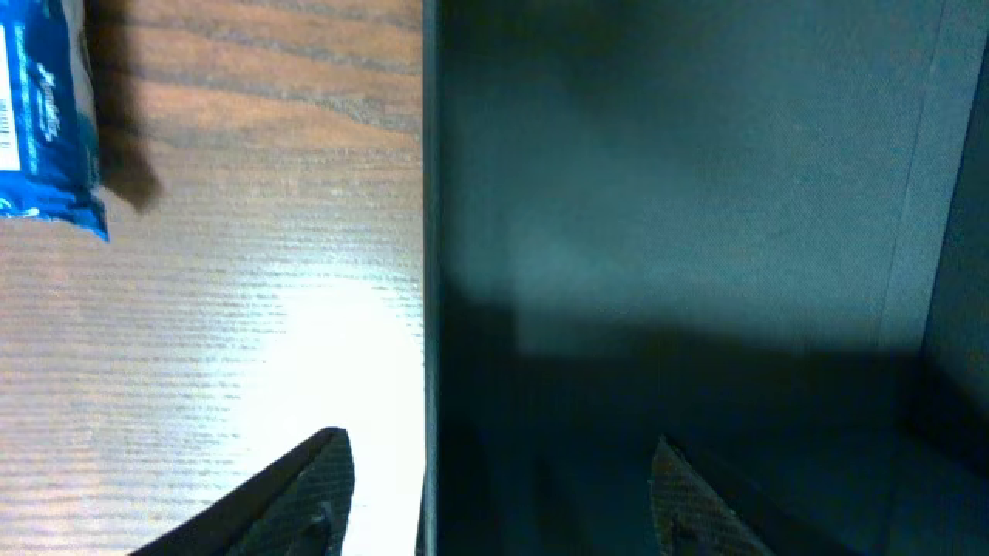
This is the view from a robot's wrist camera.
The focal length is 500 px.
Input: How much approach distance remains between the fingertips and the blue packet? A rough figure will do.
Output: Still 7 cm.
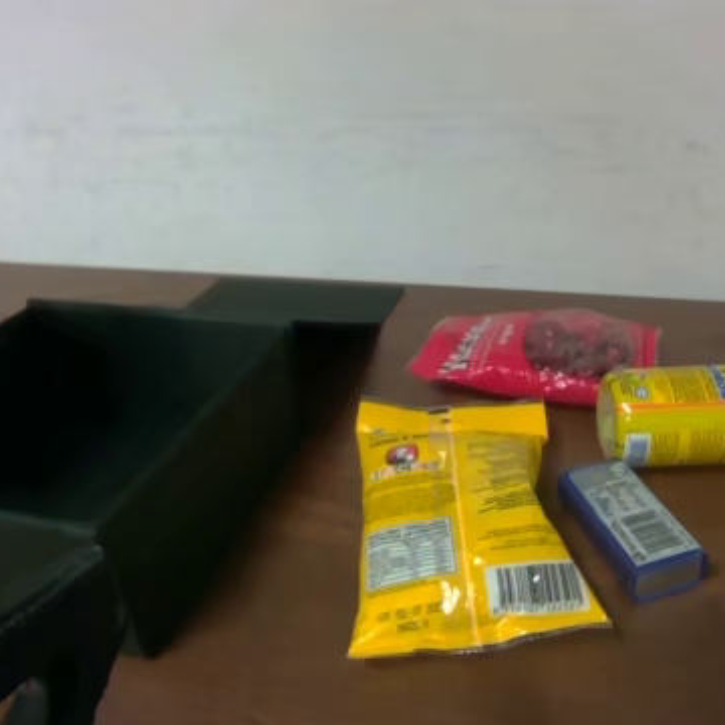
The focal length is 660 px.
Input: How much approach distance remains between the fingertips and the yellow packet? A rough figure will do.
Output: Still 15 cm.
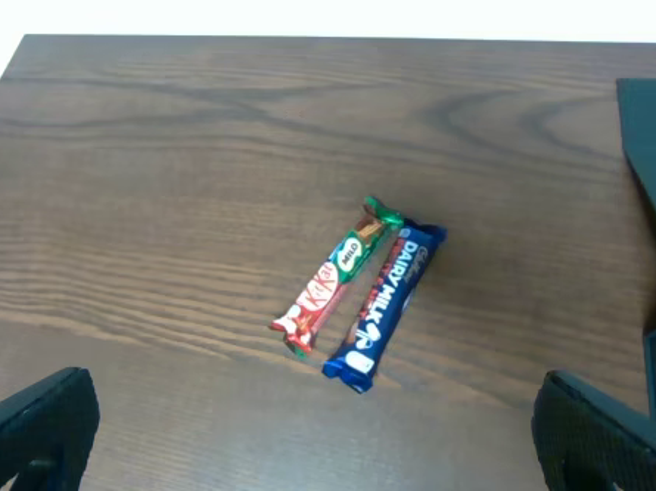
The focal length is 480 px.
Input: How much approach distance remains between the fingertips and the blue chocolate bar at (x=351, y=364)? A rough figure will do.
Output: Still 20 cm.
